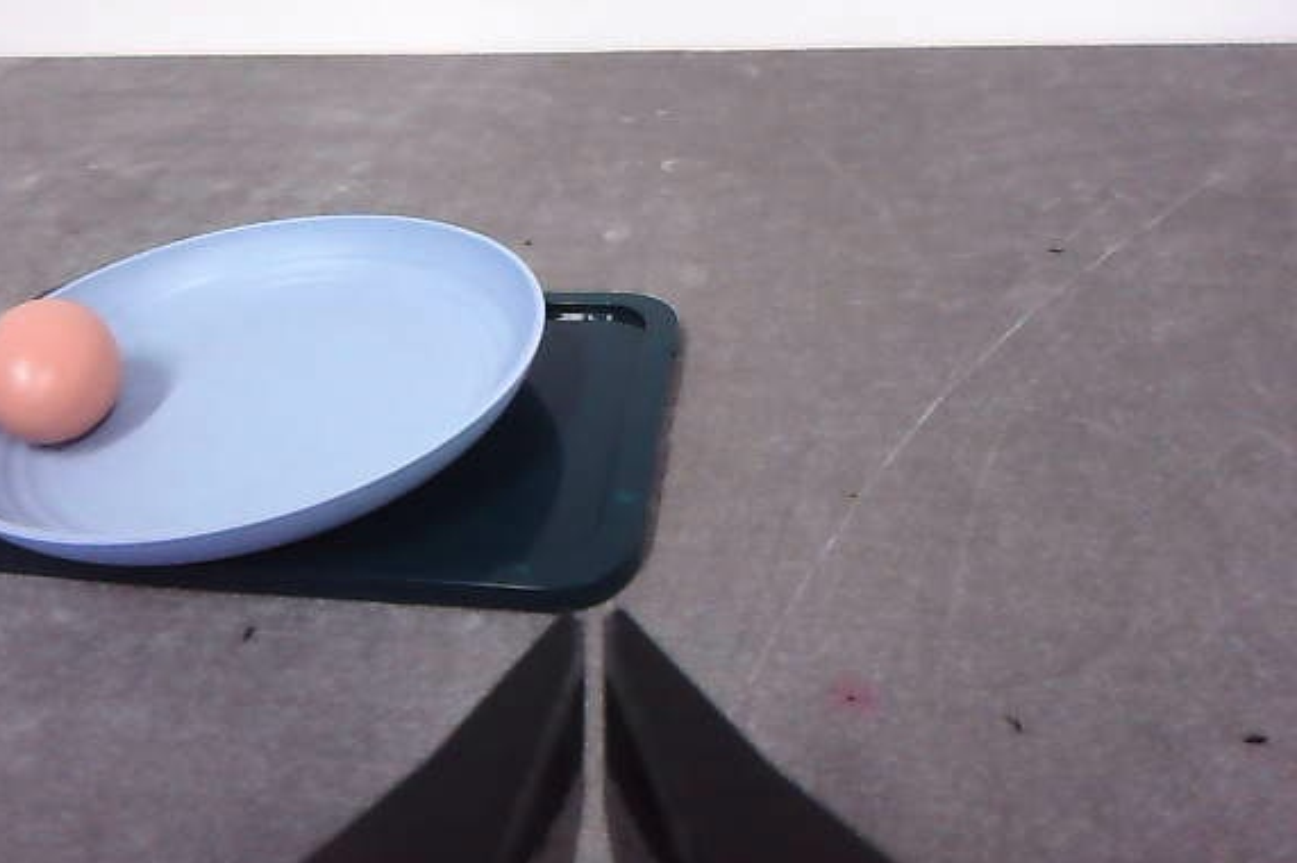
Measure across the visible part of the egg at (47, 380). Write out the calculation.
Real size ~ 5.0 cm
Edge pixels: (47, 298), (47, 446)
Size in the image = 446 - 298 = 148 px
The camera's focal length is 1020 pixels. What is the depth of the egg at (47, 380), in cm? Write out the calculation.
Depth = focal length * real size / size in the image = 1020 * 5.0 / 148 = 34.5 cm
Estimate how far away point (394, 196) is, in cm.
51.6
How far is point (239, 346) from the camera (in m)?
0.38
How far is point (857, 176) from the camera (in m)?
0.51
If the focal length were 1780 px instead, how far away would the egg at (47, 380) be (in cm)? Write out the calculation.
Depth = focal length * real size / size in the image = 1780 * 5.0 / 148 = 60.1 cm
